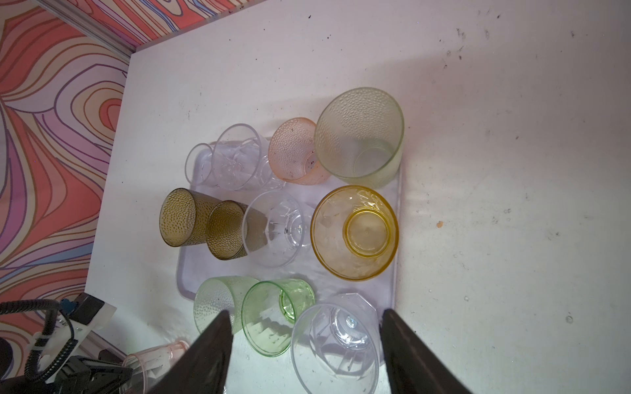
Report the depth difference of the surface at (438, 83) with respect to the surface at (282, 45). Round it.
approximately -5in
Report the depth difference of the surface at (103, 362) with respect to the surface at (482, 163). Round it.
approximately 3in
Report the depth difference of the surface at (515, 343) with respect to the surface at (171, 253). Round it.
approximately -9in
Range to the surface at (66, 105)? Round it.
approximately 23in
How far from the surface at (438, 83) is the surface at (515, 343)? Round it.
approximately 11in
